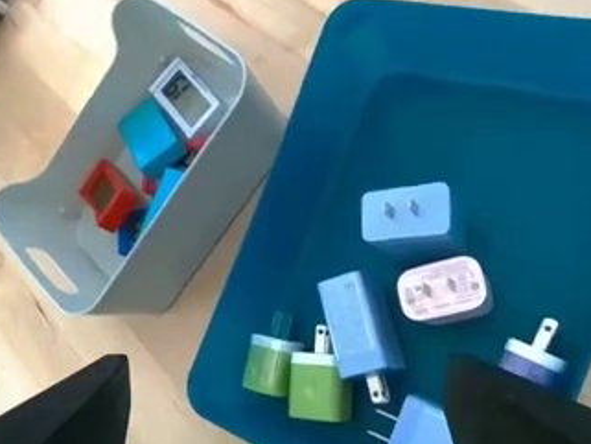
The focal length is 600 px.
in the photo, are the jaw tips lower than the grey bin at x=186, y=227 yes
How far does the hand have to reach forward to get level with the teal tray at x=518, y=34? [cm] 23.9 cm
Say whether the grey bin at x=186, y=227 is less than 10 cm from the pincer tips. no
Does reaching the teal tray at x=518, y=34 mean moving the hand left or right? right
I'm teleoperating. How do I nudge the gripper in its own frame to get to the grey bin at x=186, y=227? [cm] left 4.4 cm, down 4.9 cm and forward 27.4 cm
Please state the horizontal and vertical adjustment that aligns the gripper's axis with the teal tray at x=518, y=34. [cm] right 13.5 cm and up 6.5 cm
